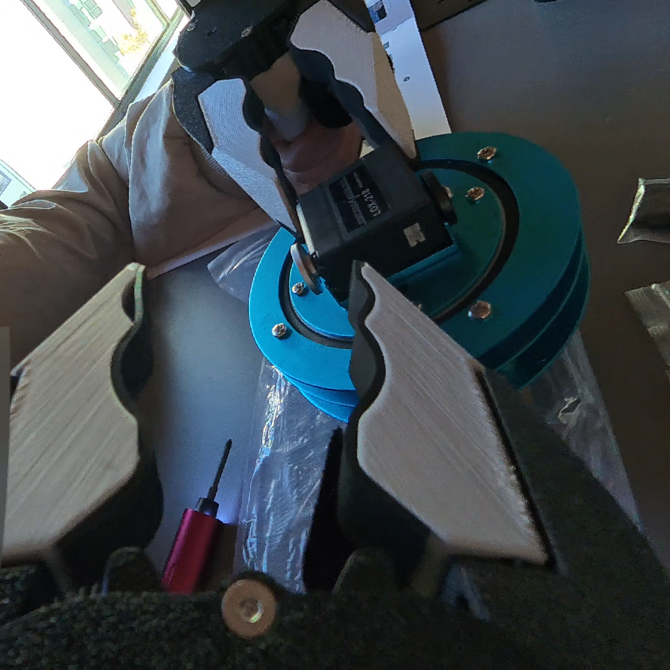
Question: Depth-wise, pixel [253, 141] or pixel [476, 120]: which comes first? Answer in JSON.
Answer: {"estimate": "pixel [253, 141]"}

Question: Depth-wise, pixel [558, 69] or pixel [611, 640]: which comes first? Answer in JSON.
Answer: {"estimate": "pixel [611, 640]"}

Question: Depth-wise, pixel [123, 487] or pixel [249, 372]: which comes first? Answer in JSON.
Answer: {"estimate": "pixel [123, 487]"}

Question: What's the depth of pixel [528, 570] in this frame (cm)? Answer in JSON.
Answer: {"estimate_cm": 6.6}

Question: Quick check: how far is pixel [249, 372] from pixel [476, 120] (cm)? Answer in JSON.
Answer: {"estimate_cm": 22.0}

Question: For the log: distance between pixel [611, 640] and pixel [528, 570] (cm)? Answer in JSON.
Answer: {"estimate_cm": 0.9}

